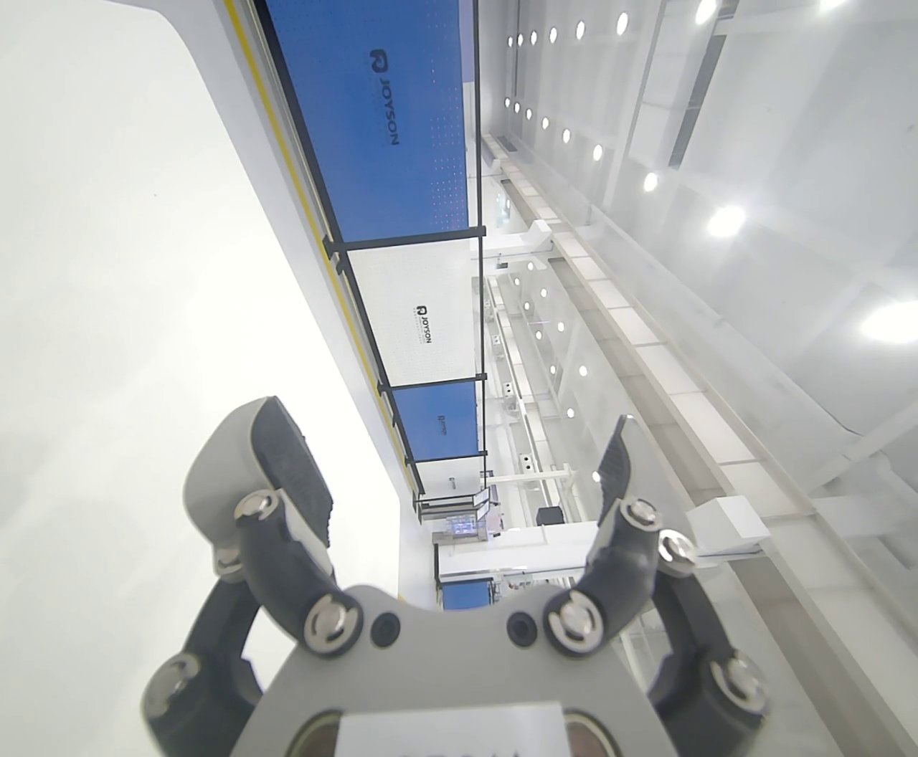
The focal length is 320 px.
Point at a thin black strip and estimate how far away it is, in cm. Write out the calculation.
Pixel: (470, 232)
Edge pixels: (331, 248), (486, 230)
Span in the image = √((486 - 331)² + (248 - 230)²) = 156 px
Actual span ≈ 105.7 cm
Depth = focal length × actual span / span in the image = 320 × 105.7 / 156 = 216.8 cm
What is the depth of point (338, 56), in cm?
162.0
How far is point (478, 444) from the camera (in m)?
3.414
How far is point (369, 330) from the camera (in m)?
2.585
